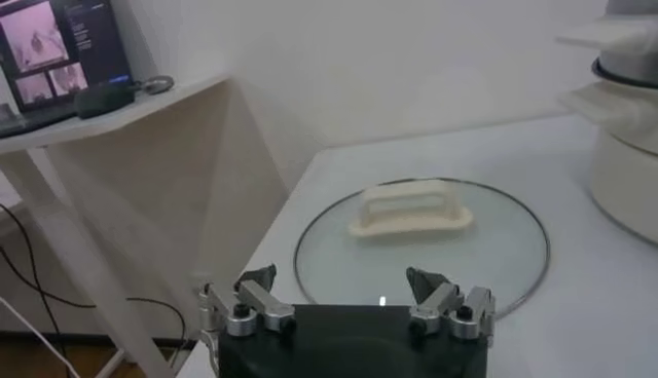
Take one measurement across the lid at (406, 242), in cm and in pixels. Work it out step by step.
Actual span ~ 28.7 cm
Edge pixels: (302, 234), (549, 254)
Span in the image = sqrt((549 - 302)**2 + (254 - 234)**2) = 248 px
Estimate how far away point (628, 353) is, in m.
0.238
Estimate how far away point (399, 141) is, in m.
0.668
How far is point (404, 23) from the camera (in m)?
0.609
